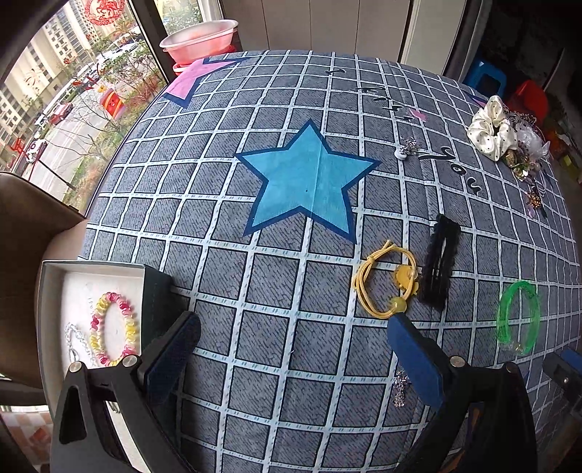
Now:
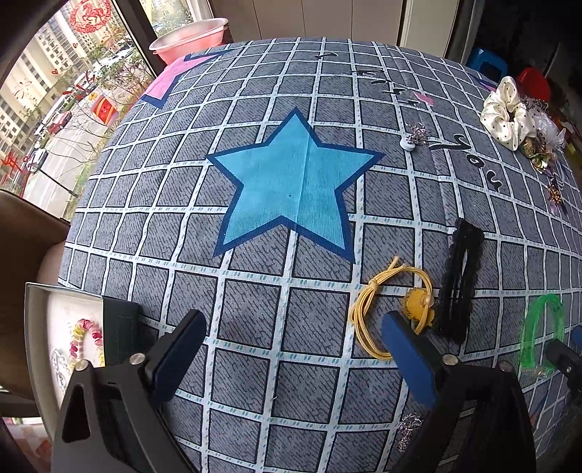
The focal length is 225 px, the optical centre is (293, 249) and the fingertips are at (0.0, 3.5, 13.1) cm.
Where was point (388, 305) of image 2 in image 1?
[382, 276]
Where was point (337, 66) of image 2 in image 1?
[345, 82]
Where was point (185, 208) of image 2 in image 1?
[217, 196]
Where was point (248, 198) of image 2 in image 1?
[273, 191]
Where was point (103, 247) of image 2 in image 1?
[132, 228]
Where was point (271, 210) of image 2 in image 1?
[292, 201]
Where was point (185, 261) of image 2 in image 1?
[218, 238]
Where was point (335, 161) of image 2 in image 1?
[342, 165]
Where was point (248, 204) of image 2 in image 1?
[273, 196]
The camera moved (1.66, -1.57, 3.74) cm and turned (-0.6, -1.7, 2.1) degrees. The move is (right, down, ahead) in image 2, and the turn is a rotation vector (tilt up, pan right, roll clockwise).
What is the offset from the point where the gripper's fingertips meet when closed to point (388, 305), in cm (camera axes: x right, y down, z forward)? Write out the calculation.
In image 1: (382, 276)
Lens distortion: too large to triangulate
Depth ≈ 11.9 cm
Right of the camera ≈ 5.5 cm
Down from the camera ≈ 3.3 cm
From the fingertips = (right, down, depth) − fingertips = (5.5, 3.3, 11.9) − (0.0, 3.5, 13.1) = (5.5, -0.2, -1.2) cm
Between the fingers? no
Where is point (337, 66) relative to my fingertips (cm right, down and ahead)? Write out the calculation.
In image 1: (345, 82)
Lens distortion: too large to triangulate
Depth ≈ 19.3 cm
Right of the camera ≈ 5.1 cm
Down from the camera ≈ -21.2 cm
From the fingertips = (right, down, depth) − fingertips = (5.1, -21.2, 19.3) − (0.0, 3.5, 13.1) = (5.1, -24.7, 6.2) cm
Between the fingers? no
